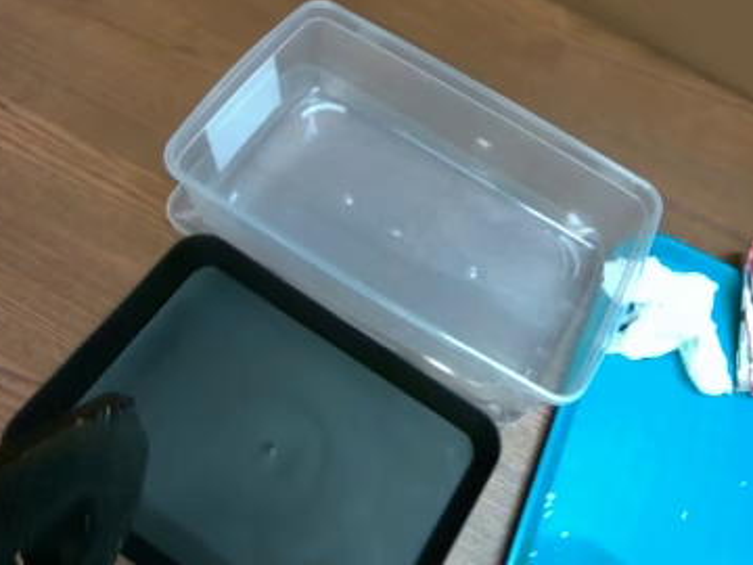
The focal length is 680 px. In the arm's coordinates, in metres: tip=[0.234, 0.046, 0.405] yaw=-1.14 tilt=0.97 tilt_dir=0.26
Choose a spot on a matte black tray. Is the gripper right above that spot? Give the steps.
Matte black tray: at (262, 438)
Where the gripper would land: (319, 530)
Error right in the picture ≈ -0.045 m
Error up in the picture ≈ 0.056 m
Picture right, in the arm's axes = (cos(yaw), sin(yaw)) = (cos(-1.14), sin(-1.14)) = (0.418, -0.909)
Picture up, in the arm's axes = (-sin(yaw), cos(yaw)) = (0.909, 0.418)
Move = error right × picture right + error up × picture up = -0.045 × (0.418, -0.909) + 0.056 × (0.909, 0.418) = (0.032, 0.064) m
Goal = tip + move = (0.234, 0.046) + (0.032, 0.064) = (0.266, 0.110) m
Distance to move = √(0.032² + 0.064²) = 0.072 m
Lined up (within 0.02 m)? 0.072 ≥ 0.02, so no
